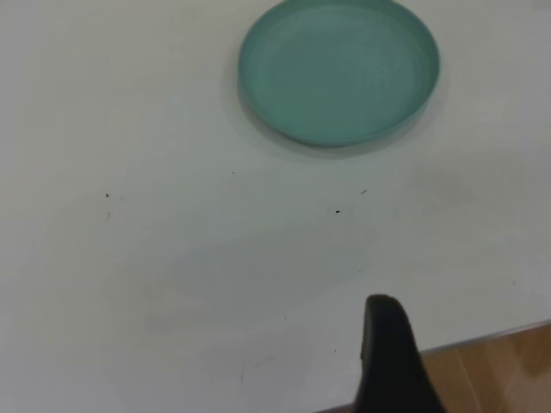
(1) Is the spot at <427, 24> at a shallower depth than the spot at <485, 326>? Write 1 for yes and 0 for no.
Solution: 0
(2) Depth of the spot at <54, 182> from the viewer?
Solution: around 498 millimeters
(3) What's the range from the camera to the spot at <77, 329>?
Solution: around 435 millimeters
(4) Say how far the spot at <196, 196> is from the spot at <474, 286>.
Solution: around 253 millimeters
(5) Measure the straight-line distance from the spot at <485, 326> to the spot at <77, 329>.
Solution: around 328 millimeters
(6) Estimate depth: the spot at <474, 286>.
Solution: around 435 millimeters
